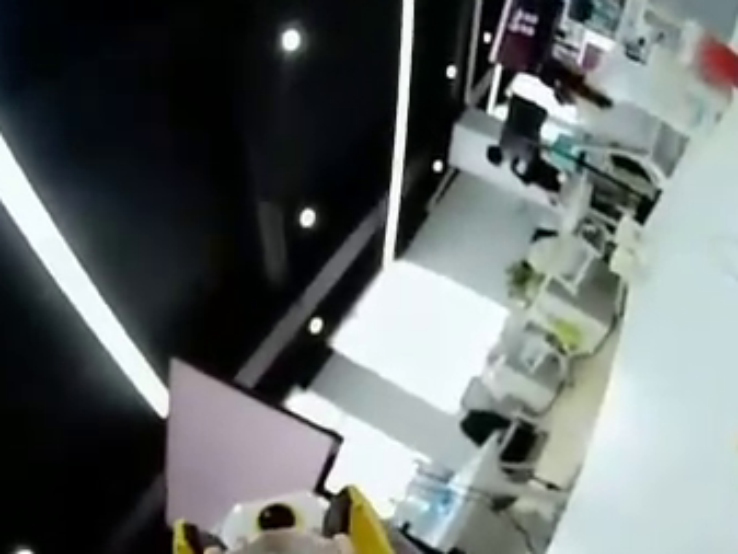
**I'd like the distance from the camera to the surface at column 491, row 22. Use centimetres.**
The surface at column 491, row 22 sits about 560.1 cm away.

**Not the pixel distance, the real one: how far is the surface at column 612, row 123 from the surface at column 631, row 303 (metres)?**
Around 1.242 m, point to point.

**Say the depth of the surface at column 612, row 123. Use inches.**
Somewhere near 70.8 in.

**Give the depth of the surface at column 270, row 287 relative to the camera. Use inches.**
I'd say 162.7 in.

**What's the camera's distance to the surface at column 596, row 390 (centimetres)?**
That's 320.8 cm.

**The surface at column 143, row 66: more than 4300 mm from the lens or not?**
no

